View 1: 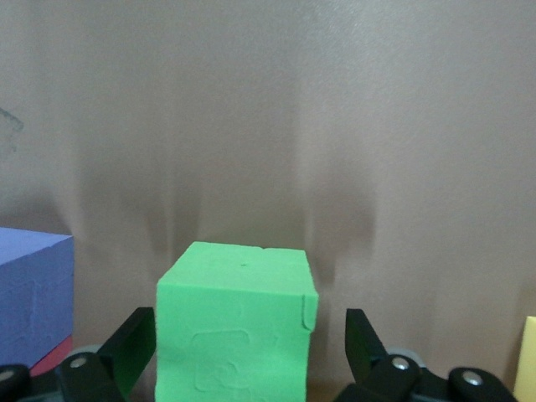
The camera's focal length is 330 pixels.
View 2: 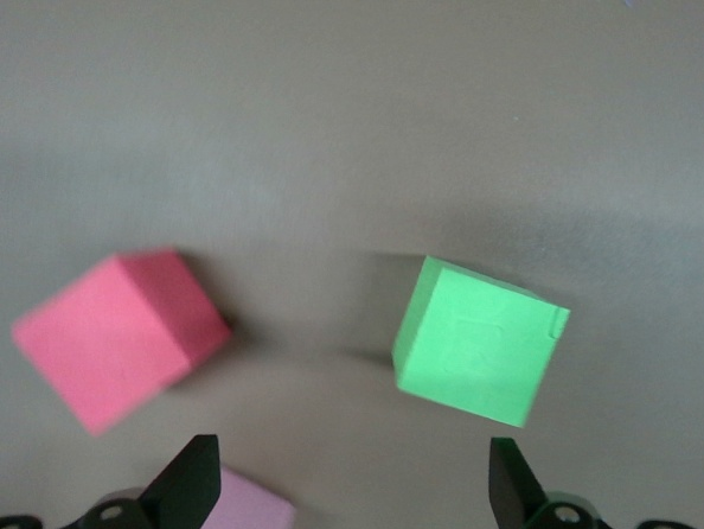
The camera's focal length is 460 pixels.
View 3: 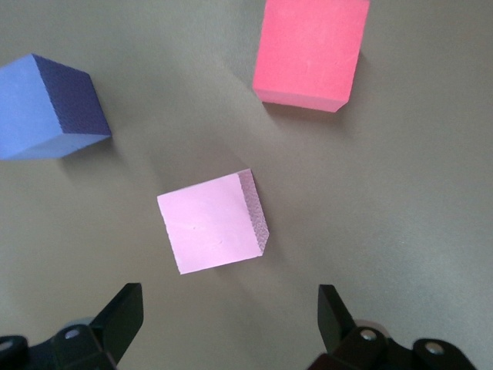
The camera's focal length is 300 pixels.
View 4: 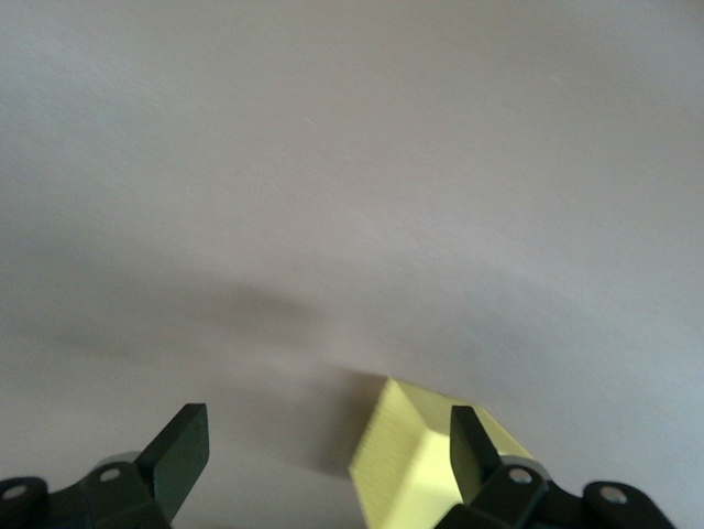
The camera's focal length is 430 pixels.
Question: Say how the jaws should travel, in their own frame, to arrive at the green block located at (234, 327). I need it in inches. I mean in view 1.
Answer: 0.1 inches to the left, 0.8 inches up, 1.7 inches back

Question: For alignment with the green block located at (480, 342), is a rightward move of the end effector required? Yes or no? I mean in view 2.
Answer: yes

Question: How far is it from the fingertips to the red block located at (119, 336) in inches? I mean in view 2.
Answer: around 4.9 inches

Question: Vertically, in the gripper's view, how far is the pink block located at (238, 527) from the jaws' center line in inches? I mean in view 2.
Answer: 2.9 inches down

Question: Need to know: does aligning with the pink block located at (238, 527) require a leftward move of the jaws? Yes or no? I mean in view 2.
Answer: yes

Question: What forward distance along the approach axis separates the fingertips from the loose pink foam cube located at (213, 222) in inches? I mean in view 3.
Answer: around 1.8 inches

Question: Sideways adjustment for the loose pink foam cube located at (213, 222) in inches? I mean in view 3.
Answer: 0.6 inches to the left

